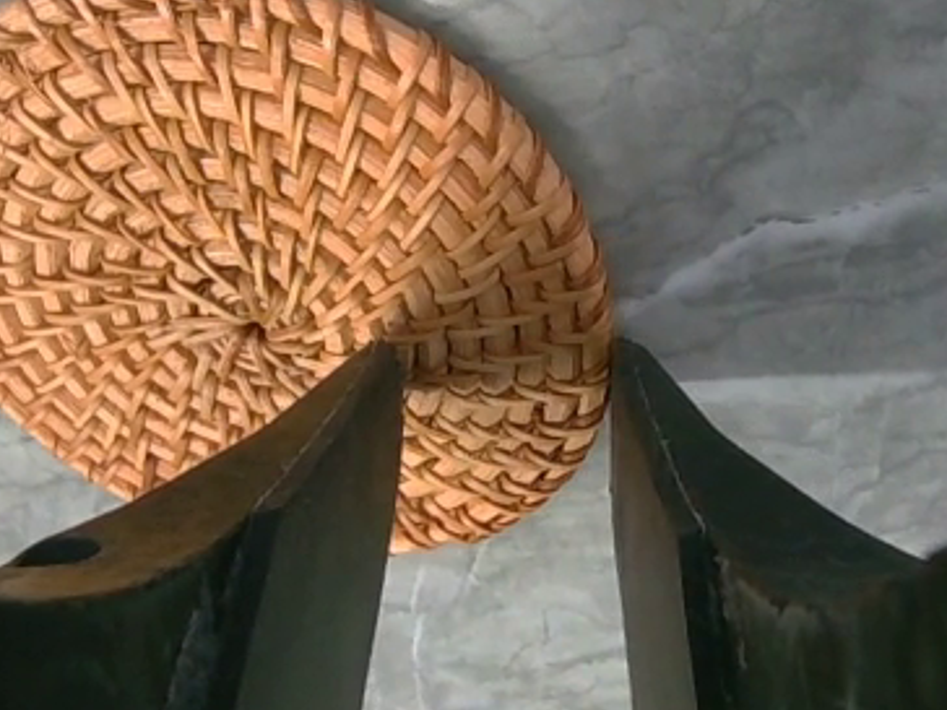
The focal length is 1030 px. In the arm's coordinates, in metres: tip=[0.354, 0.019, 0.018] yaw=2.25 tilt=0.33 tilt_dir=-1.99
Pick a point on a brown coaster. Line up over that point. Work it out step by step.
Brown coaster: at (188, 183)
Spot straight below the gripper: (503, 364)
Error right in the image ≈ -0.042 m
Error up in the image ≈ 0.030 m
Image right, in the arm's axes = (cos(yaw), sin(yaw)) = (cos(2.25), sin(2.25)) = (-0.628, 0.778)
Image up, in the arm's axes = (-sin(yaw), cos(yaw)) = (-0.778, -0.628)
Move = error right × image right + error up × image up = -0.042 × (-0.628, 0.778) + 0.030 × (-0.778, -0.628) = (0.003, -0.052) m
Target = tip + move = (0.354, 0.019) + (0.003, -0.052) = (0.357, -0.033) m
Length of the move = √(0.003² + (-0.052)²) = 0.052 m
Lined up already (within 0.02 m)? 0.052 ≥ 0.02, so no
